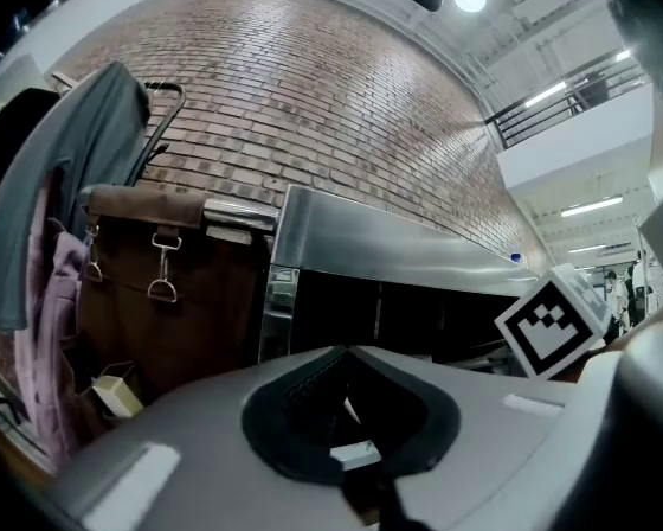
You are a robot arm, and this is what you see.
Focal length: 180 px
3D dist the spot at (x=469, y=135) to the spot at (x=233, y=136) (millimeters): 2346
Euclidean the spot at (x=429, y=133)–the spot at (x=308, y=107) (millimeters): 961
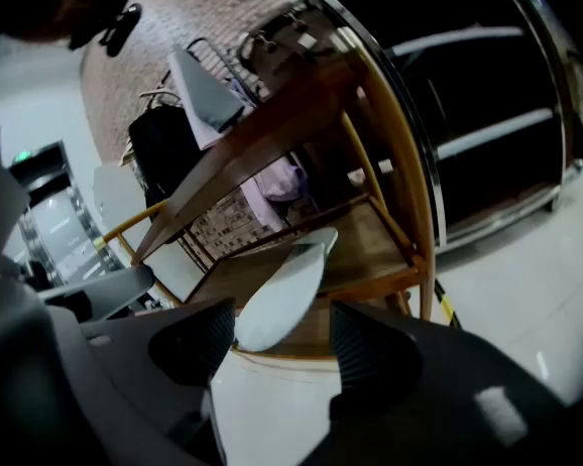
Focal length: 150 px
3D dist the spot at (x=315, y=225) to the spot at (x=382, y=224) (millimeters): 198
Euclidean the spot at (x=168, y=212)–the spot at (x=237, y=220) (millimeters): 1003
